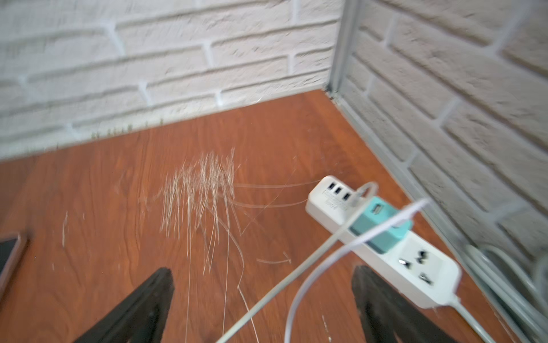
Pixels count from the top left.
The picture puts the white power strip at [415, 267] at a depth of 19cm.
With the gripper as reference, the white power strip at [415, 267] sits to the right.
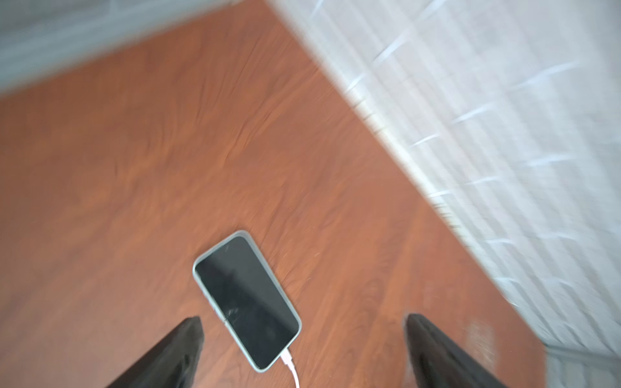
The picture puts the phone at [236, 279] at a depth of 27cm.
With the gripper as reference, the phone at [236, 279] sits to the left.
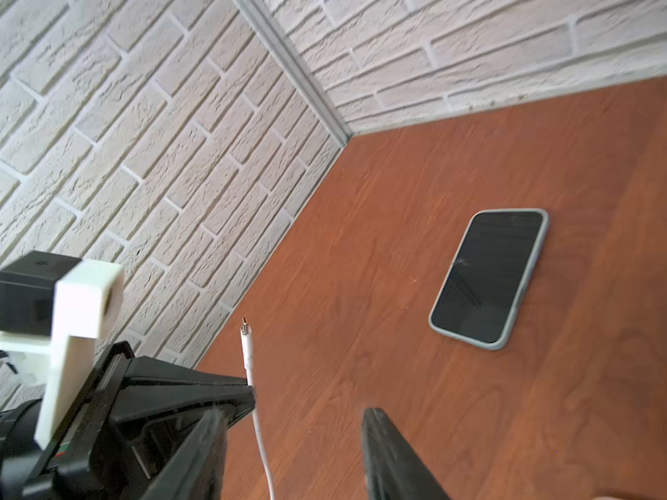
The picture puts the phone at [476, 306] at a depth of 31cm.
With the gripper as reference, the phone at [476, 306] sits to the right.
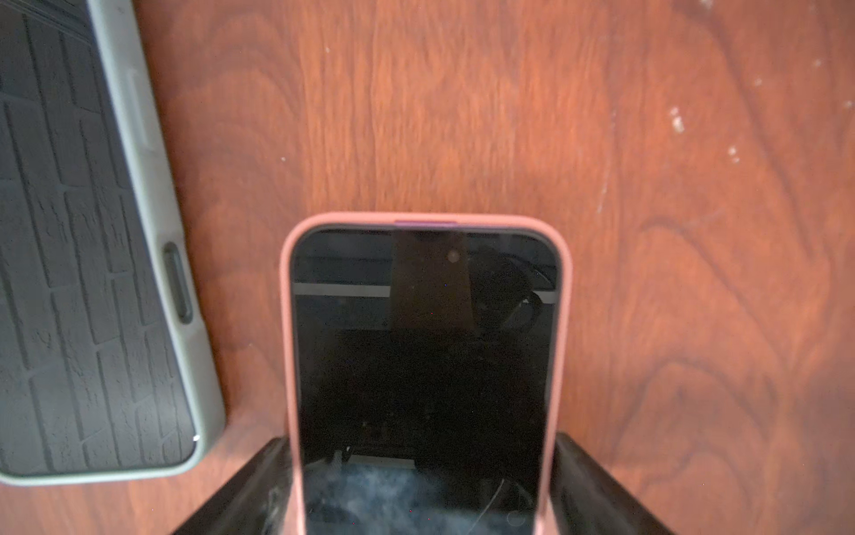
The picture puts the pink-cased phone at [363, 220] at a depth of 7cm.
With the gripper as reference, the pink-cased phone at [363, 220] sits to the left.
